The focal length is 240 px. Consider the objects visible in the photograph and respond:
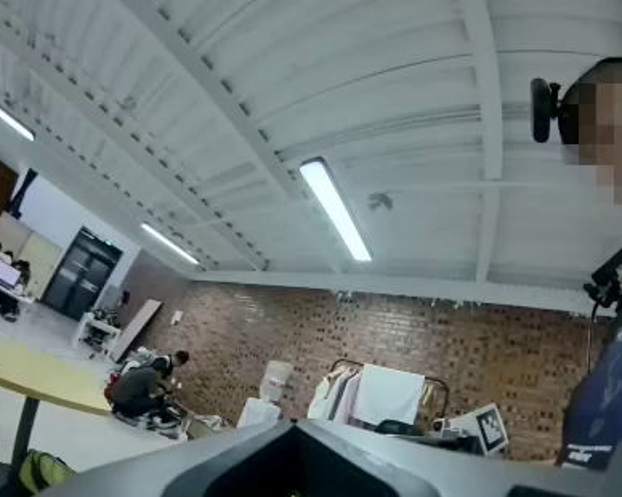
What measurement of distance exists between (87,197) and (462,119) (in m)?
5.246

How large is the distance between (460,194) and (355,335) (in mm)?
1795

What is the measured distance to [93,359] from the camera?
130.65 inches

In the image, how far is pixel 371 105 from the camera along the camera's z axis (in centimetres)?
162.3

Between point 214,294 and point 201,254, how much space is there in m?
1.013

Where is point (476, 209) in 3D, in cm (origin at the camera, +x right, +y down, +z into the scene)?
(145.5, -39.4, 197.8)

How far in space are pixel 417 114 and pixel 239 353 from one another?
3.442 m

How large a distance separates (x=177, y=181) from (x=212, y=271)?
242.1cm

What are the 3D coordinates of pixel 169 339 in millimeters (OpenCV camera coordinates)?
(-2917, 1773, 4232)

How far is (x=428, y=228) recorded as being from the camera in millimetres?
2395

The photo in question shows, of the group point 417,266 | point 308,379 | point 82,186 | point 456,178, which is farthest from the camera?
point 82,186

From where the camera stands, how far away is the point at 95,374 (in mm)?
2670

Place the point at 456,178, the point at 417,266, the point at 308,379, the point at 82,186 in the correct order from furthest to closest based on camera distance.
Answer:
the point at 82,186 → the point at 417,266 → the point at 308,379 → the point at 456,178

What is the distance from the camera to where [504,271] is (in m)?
2.344

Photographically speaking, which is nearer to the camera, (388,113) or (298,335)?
(388,113)

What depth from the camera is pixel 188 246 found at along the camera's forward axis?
4.624 meters

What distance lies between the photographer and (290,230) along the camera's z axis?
321.9cm

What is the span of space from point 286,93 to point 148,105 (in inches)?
56.97

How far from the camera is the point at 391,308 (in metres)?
2.653

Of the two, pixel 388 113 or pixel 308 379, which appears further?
pixel 308 379

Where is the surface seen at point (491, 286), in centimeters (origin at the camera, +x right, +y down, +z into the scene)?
(193.8, 32.4, 229.0)

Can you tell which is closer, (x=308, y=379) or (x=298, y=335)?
(x=308, y=379)

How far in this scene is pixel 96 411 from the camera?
166.2 centimetres
